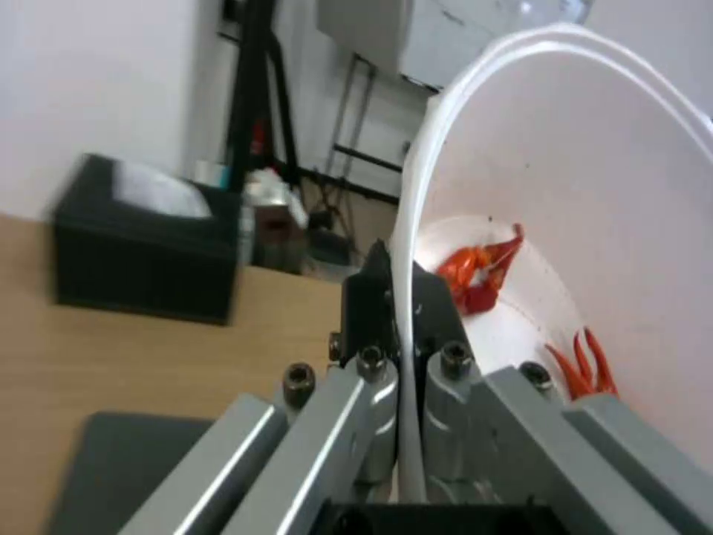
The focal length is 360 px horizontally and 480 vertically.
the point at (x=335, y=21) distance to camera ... 241.8 cm.
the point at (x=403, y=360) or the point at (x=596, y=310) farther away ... The point at (x=596, y=310).
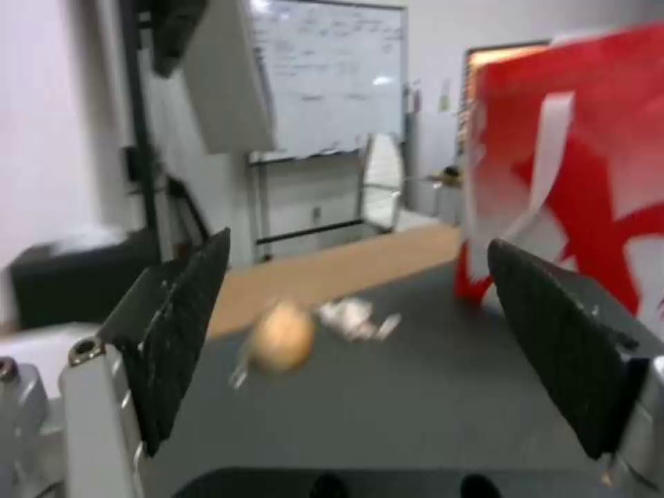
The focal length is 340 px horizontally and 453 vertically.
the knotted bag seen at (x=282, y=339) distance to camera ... 42.7 cm.
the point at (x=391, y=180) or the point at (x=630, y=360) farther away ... The point at (x=391, y=180).
